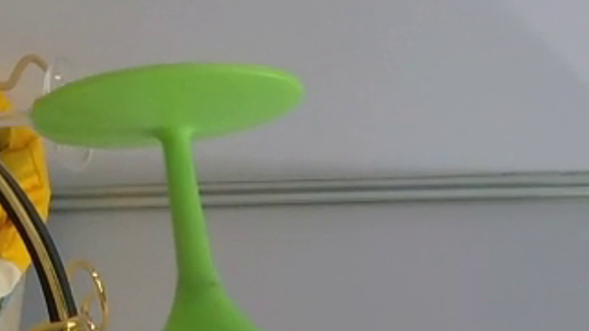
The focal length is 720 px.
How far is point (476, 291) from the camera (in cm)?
98.8
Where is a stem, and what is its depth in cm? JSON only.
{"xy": [192, 245], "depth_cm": 19.8}
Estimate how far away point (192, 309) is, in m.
0.193
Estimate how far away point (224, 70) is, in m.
0.178
